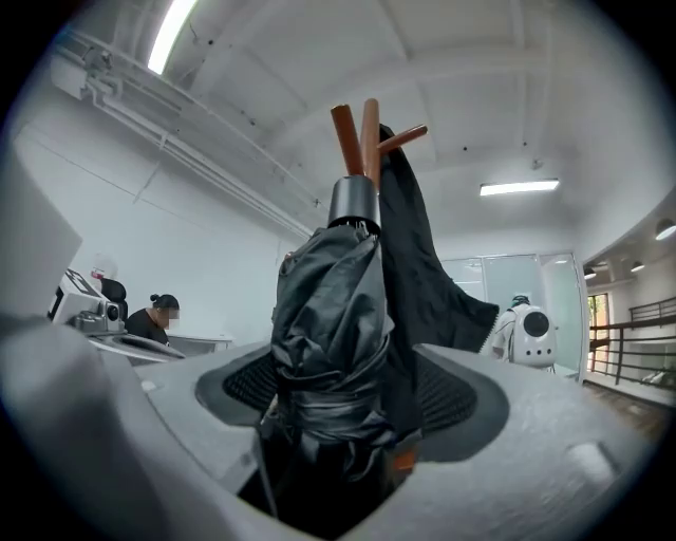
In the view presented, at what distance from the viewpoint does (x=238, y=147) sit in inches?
76.48

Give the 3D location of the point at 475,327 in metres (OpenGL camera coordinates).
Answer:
(0.142, -0.064, -0.133)

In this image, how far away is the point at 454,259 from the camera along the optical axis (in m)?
2.751

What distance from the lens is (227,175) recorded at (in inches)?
68.70

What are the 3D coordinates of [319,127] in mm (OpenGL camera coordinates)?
(-322, 2128, -1987)

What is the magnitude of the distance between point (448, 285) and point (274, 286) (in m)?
3.134

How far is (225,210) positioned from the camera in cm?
218.6

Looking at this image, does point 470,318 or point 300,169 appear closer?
point 470,318

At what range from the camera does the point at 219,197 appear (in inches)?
81.83

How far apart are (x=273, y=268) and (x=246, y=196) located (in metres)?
1.409

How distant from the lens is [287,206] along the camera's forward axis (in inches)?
117.55

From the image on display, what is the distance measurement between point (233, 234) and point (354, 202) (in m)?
2.864

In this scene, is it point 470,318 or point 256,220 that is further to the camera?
point 256,220

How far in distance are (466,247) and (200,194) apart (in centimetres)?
467.4

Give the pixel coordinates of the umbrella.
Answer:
(329,306)

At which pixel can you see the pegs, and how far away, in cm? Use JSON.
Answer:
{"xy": [349, 132], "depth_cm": 11.8}

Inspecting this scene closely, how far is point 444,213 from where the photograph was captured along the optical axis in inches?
120.20

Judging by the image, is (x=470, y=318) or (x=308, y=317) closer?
(x=308, y=317)

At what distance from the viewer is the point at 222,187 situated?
1.840 meters
